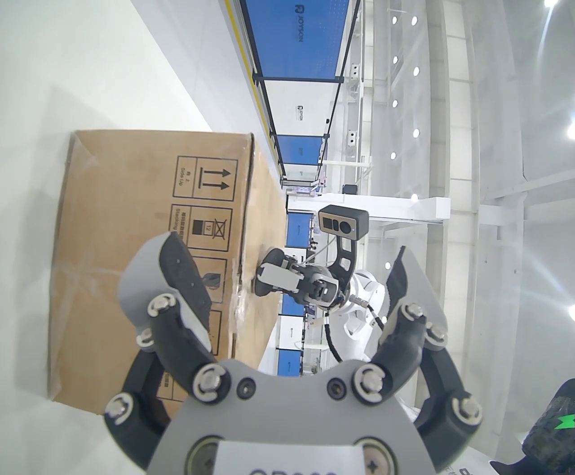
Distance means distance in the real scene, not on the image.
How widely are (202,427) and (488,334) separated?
697.3 centimetres

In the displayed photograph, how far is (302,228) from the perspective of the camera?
7.893 meters

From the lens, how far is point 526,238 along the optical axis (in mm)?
4101

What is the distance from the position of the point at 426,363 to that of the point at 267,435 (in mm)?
57

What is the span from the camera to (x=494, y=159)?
4843mm

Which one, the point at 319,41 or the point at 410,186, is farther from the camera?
the point at 410,186

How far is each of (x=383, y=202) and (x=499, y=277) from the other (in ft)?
11.046

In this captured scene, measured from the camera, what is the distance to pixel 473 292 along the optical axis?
5517 mm

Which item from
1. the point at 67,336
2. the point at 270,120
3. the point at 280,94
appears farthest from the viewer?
the point at 270,120

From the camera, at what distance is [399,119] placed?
721.8cm

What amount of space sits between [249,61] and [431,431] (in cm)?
326.8

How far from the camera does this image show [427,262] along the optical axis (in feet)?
23.199

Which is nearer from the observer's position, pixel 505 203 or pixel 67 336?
pixel 67 336

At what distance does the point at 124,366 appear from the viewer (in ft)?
0.505

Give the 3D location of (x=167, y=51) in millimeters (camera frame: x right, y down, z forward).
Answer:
(-684, -1010, 1092)

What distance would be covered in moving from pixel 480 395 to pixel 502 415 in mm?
710

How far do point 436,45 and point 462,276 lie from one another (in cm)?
678.7

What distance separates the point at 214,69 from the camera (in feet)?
5.454

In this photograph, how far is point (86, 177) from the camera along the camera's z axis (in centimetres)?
16.3

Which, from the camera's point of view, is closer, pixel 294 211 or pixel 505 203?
pixel 505 203

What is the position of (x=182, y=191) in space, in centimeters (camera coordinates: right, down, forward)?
(-8.3, -3.5, 15.9)

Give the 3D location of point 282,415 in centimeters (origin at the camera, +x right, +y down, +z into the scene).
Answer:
(-0.3, 4.8, 5.7)

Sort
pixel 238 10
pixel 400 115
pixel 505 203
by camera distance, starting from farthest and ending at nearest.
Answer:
pixel 400 115
pixel 505 203
pixel 238 10
